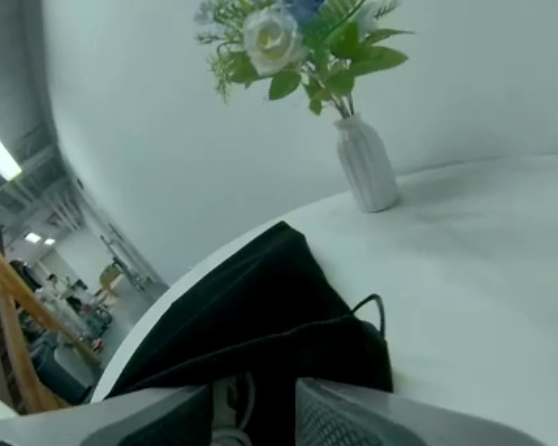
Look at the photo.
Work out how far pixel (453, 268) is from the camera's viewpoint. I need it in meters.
0.185 m.
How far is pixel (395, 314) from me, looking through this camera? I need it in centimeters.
17.5 cm.
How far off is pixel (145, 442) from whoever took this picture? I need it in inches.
1.8 in.
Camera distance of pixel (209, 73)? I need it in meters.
0.492 m.
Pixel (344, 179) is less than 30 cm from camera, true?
Nope.
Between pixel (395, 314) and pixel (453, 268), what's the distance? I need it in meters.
0.069 m.
